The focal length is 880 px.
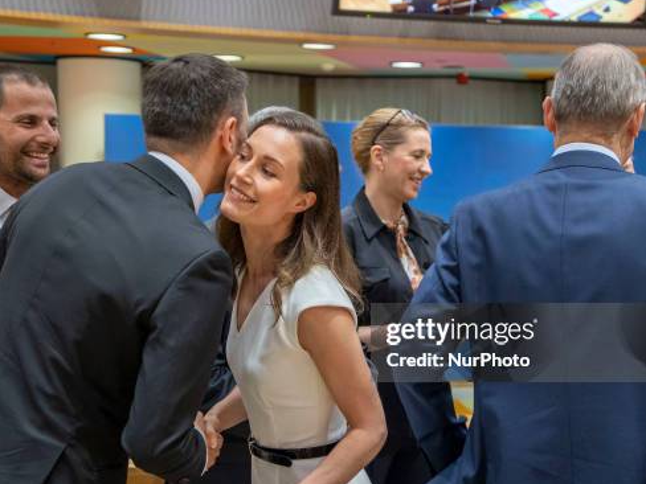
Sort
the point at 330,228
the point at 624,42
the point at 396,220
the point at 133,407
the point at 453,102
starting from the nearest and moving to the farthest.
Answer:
the point at 133,407
the point at 330,228
the point at 396,220
the point at 624,42
the point at 453,102

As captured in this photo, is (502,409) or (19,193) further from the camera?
(19,193)

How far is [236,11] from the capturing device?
4.91 m

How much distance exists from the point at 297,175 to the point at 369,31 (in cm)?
340

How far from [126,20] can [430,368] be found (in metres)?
3.44

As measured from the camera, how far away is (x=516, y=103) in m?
10.0

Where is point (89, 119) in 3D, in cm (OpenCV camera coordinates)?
(-199, -104, 744)

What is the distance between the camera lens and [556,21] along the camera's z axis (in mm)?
5158

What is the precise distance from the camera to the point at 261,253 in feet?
6.48

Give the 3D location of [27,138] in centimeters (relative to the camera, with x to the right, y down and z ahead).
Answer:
(-82, -29, 241)

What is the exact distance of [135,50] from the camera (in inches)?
271

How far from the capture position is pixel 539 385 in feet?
5.59

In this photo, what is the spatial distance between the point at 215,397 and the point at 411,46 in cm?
359

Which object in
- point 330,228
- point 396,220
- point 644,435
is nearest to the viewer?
point 644,435

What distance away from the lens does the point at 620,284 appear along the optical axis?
1638 mm

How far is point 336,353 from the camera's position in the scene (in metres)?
1.72

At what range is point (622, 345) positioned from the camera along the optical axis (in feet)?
5.50

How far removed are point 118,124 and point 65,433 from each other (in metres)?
5.24

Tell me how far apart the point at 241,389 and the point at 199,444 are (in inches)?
13.4

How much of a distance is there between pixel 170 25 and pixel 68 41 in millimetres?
1936

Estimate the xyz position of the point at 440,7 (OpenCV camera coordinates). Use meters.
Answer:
(0.67, -1.34, 5.05)

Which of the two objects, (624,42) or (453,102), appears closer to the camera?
(624,42)
